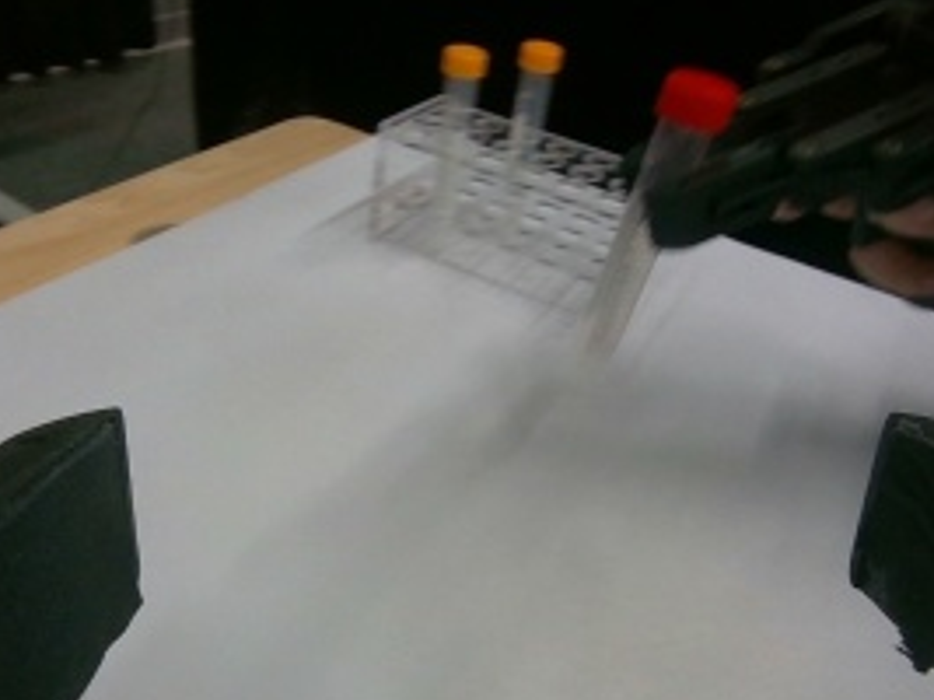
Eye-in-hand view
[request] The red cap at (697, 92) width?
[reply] 2.1 cm
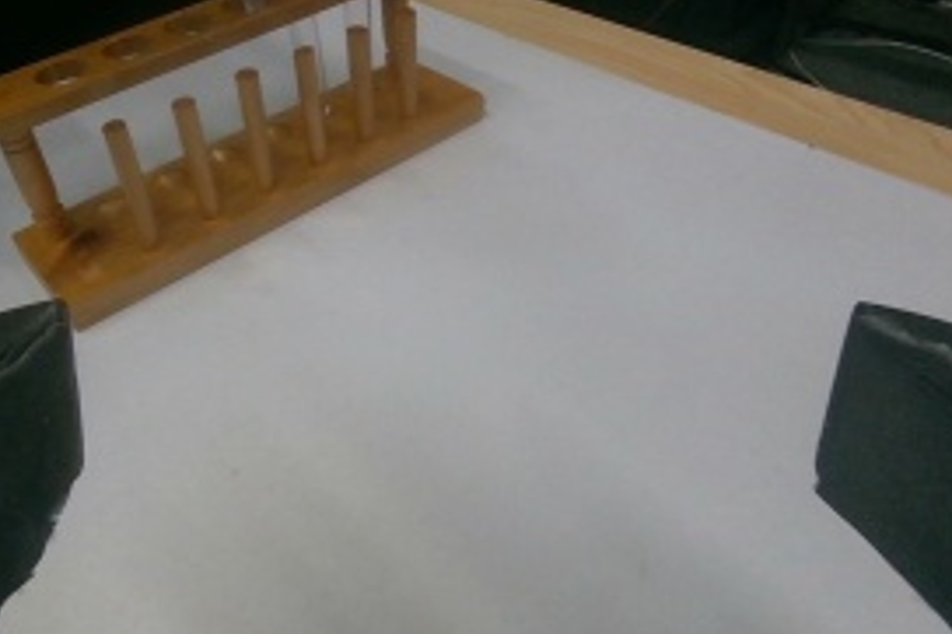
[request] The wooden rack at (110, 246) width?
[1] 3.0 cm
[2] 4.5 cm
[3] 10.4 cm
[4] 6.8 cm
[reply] 3
